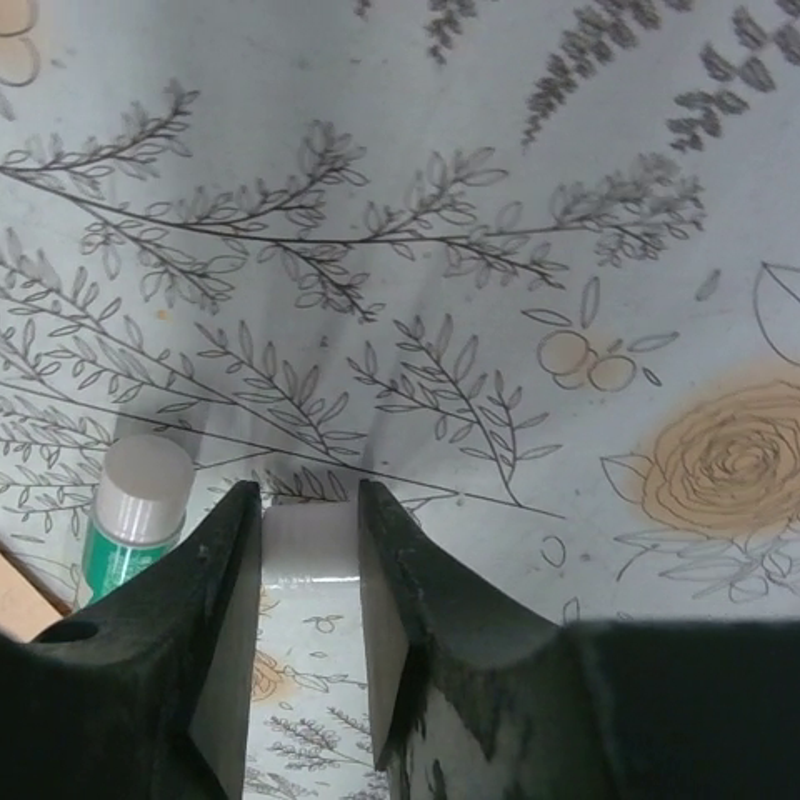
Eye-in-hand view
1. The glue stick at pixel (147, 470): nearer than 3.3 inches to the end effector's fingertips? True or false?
True
